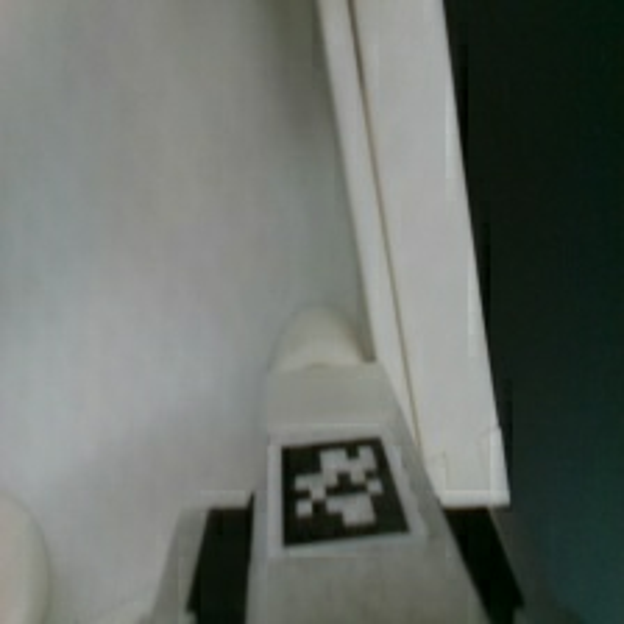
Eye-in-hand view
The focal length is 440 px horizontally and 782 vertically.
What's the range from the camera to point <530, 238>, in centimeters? That's 14.2 cm.
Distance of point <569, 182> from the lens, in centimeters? Around 14.0 cm.
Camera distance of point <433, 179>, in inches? I'd estimate 4.4 in.
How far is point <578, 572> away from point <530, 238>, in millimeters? Roughly 71 mm.
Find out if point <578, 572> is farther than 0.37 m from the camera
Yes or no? no
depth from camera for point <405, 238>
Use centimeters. Point <405, 238> sits about 11.4 cm away.
